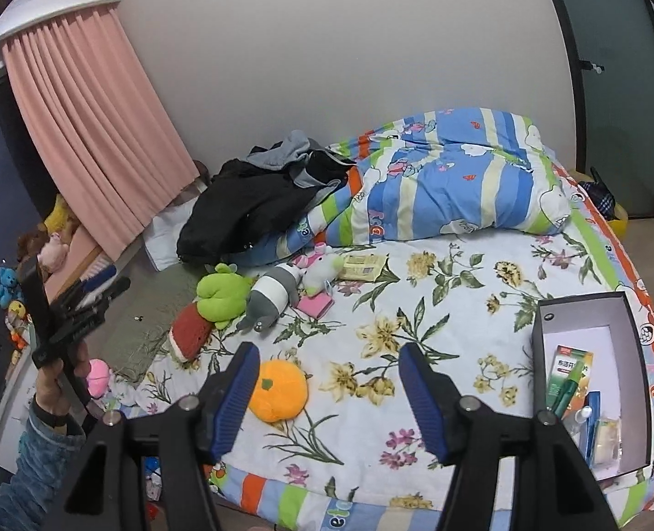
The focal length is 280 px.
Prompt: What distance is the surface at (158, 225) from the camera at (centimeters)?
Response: Roughly 127.2 cm from the viewpoint.

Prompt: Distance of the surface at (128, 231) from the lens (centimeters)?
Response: Depth: 106.4 cm.

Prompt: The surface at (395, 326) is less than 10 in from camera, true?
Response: nope

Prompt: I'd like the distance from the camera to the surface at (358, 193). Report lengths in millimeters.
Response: The depth is 867 mm.

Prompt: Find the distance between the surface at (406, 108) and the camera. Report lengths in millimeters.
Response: It's roughly 1107 mm from the lens.

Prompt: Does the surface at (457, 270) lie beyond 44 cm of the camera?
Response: yep

